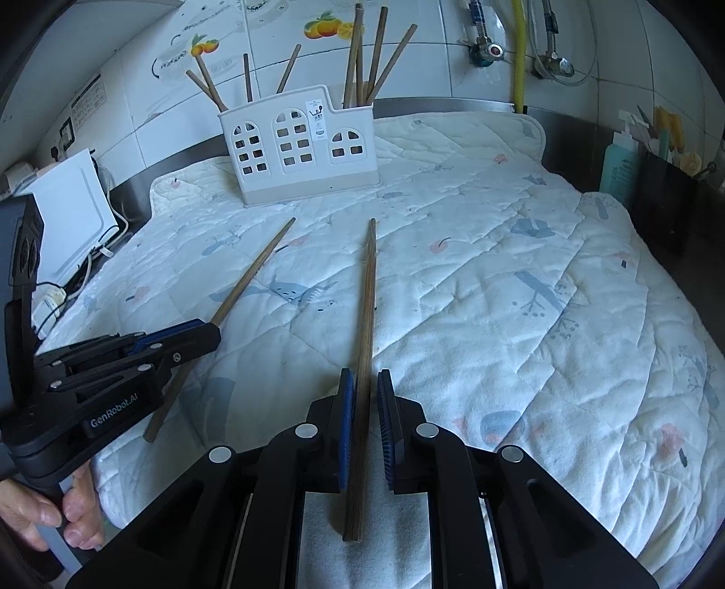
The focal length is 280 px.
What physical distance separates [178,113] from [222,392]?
582 millimetres

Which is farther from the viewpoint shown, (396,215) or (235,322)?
(396,215)

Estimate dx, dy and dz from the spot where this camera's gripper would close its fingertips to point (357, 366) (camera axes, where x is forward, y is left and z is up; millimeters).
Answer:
(6, 3, 8)

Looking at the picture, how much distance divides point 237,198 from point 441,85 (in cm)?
39.1

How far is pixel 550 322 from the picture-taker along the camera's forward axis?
13.6 centimetres

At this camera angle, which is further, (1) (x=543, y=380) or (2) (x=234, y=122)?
(2) (x=234, y=122)

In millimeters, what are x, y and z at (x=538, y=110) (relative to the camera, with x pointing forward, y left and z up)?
(321, -310, 347)

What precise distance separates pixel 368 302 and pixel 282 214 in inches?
7.63

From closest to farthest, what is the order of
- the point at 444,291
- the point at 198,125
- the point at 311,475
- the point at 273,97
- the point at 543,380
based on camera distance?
the point at 311,475, the point at 543,380, the point at 444,291, the point at 273,97, the point at 198,125

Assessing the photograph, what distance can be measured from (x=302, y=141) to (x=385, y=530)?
35.8 centimetres

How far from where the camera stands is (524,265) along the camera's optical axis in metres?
0.175

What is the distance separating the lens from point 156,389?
88mm

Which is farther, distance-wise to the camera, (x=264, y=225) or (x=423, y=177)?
(x=423, y=177)

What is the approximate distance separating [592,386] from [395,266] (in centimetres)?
14.8

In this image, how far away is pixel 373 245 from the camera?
0.700 ft

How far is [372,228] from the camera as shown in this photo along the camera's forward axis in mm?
237

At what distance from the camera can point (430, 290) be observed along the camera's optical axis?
171 millimetres

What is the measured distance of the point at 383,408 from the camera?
0.305 feet

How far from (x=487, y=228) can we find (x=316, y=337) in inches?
6.82

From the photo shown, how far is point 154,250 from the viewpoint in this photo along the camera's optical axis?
305 mm

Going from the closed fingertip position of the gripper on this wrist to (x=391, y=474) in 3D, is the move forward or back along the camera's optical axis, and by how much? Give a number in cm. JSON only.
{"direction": "back", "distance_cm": 6.2}

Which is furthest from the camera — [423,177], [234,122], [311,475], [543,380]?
[423,177]

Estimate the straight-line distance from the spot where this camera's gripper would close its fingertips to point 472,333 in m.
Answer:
0.063

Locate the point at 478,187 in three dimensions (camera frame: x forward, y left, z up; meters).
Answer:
(0.298, -0.143, 0.148)

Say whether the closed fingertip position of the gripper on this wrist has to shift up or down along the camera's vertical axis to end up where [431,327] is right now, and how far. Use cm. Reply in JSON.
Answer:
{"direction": "up", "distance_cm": 2.6}

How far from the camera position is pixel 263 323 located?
169 mm

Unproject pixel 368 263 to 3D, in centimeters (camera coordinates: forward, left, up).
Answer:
(19.7, -0.5, 3.2)
